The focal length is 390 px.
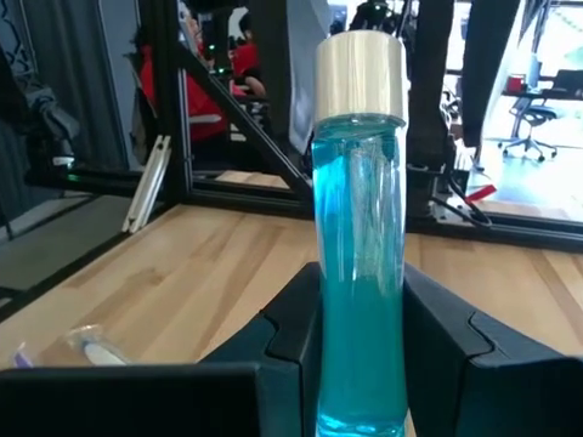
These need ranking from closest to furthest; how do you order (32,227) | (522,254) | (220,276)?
(220,276), (522,254), (32,227)

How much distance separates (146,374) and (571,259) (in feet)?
1.931

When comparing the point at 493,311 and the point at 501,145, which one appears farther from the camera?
the point at 501,145

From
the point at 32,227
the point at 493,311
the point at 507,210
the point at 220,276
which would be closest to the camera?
the point at 493,311

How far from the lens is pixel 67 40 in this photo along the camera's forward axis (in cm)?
269.7

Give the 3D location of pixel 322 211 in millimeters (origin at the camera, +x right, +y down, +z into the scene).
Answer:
(7, -2, 88)

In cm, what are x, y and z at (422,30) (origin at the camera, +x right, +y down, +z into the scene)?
(14.8, -21.2, 43.3)

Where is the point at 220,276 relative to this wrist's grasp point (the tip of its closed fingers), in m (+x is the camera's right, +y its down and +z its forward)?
(-0.096, 0.046, 0.335)

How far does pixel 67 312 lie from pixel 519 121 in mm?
4109

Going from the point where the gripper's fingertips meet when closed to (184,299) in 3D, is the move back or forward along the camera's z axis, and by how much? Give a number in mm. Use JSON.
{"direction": "forward", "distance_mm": 297}

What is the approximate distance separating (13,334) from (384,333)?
381mm

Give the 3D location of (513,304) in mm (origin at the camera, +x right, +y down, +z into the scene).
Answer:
(233, 90, 397)

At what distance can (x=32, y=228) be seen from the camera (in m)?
2.508

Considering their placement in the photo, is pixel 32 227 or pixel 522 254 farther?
pixel 32 227

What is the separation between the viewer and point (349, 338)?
0.082 meters

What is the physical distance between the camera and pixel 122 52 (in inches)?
120.20

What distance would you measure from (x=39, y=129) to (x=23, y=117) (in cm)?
2.7

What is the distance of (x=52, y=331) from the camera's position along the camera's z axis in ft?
1.176

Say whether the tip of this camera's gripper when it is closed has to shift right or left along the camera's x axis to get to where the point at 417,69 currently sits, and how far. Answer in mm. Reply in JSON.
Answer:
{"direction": "right", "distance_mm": 130}

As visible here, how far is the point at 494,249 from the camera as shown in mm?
508

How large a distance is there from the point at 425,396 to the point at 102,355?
0.306 metres

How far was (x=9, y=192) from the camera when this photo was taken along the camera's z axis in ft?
8.090

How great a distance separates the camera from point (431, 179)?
54.0 centimetres

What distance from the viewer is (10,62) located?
1.957 feet

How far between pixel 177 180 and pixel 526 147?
3920 mm

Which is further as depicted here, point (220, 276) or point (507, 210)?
point (507, 210)

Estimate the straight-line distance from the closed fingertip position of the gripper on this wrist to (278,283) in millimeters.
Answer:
329
